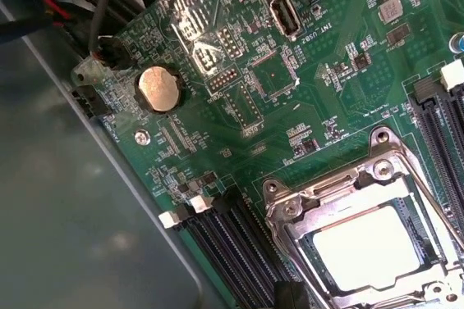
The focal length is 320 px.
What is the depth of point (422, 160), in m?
0.14
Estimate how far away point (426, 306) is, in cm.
17.0
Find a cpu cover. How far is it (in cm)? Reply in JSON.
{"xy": [305, 206], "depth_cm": 15.8}
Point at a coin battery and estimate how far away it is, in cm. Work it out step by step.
Location: (157, 88)
Edge pixels: (148, 68), (172, 107)
Size in the image = √((172 − 148)² + (107 − 68)²) = 46 px
Physical size ≈ 2.0 cm
Distance = focal length × physical size / size in the image = 320 × 2.0 / 46 = 13.9 cm
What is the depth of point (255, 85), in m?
0.14
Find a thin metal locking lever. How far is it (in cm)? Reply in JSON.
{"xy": [447, 225], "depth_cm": 14.8}
